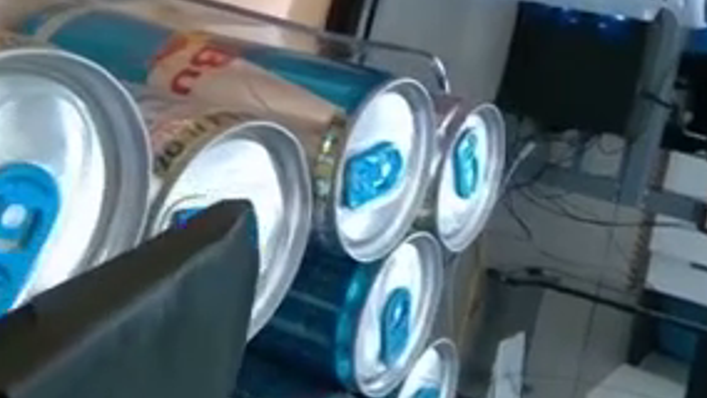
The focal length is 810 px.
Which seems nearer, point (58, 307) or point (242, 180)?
point (58, 307)

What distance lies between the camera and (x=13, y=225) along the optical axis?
131mm

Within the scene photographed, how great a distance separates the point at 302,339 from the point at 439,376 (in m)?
0.082

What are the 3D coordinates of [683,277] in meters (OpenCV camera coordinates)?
(1.821, 0.438, 4.357)

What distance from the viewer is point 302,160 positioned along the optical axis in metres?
0.190

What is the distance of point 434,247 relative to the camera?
0.268 m

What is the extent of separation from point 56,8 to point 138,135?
15.6 centimetres

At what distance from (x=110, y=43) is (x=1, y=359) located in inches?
7.67

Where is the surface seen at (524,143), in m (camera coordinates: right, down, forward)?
(0.663, -0.217, 3.088)

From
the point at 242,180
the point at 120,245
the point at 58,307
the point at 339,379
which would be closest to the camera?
the point at 58,307

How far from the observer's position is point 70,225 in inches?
5.53

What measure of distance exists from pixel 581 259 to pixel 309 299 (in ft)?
11.769

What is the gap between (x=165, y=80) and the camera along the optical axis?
0.762ft

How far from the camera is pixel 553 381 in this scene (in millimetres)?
3744

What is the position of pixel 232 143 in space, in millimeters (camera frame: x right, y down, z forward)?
(-25, -12, 173)

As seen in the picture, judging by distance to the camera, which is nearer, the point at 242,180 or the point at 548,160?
the point at 242,180

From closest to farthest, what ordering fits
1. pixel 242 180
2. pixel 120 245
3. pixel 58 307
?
pixel 58 307
pixel 120 245
pixel 242 180

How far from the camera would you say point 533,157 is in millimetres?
3202

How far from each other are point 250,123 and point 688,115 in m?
3.244

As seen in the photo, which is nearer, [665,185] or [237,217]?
[237,217]

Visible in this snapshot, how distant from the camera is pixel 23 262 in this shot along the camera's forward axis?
0.442 feet

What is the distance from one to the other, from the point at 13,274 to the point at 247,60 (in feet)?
0.366

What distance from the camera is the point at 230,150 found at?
17.4cm
